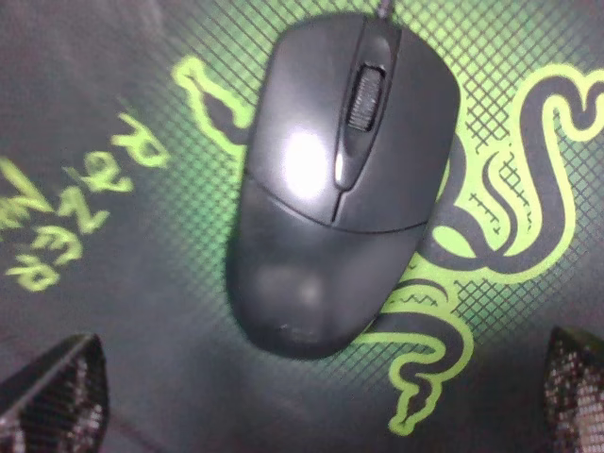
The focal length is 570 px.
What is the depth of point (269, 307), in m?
0.175
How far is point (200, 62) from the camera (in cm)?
18.1
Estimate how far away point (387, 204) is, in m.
0.163
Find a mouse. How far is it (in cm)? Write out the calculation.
Pixel: (353, 131)
Opposite edges: (244, 162), (431, 210)
Size in the image = √((431 - 244)² + (210 - 162)²) = 193 px
Actual size ≈ 5.6 cm
Depth = focal length × actual size / size in the image = 570 × 5.6 / 193 = 16.5 cm
